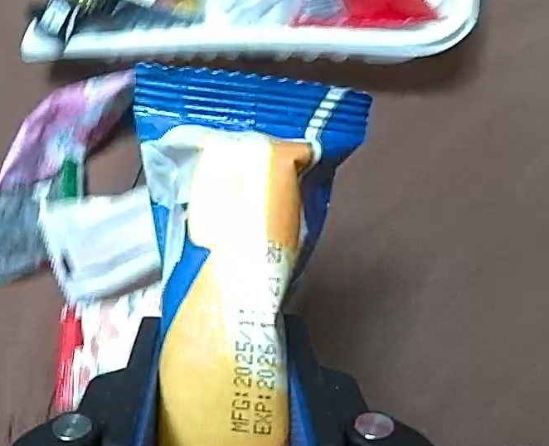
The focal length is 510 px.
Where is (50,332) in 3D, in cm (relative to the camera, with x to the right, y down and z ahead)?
(-10.6, 5.4, 22.4)

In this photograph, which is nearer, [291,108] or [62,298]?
[291,108]

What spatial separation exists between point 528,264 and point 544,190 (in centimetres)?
3.3

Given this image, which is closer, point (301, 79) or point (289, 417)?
point (289, 417)

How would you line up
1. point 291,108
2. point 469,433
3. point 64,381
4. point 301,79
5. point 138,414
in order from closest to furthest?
point 138,414
point 291,108
point 469,433
point 64,381
point 301,79

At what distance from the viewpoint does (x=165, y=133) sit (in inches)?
4.53

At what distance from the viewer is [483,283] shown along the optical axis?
0.177 metres

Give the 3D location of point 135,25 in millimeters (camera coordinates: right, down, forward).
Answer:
(-83, -121, 286)

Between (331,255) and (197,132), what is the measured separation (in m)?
0.103

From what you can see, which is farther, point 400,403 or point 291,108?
point 400,403

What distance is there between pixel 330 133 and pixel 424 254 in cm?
9.3

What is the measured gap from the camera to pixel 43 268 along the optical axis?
24.2 centimetres

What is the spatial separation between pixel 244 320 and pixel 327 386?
0.066 feet

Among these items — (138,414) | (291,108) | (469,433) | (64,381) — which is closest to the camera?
(138,414)

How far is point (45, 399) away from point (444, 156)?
208mm

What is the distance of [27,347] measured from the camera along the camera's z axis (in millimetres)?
224

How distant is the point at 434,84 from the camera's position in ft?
0.734

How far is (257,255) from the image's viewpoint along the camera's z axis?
0.100 meters

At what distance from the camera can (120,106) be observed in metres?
0.256

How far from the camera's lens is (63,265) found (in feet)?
0.716

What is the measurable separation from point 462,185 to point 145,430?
16.3 centimetres

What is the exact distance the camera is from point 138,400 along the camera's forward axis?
0.082 m

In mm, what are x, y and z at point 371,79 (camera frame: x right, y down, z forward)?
(48, -69, 237)
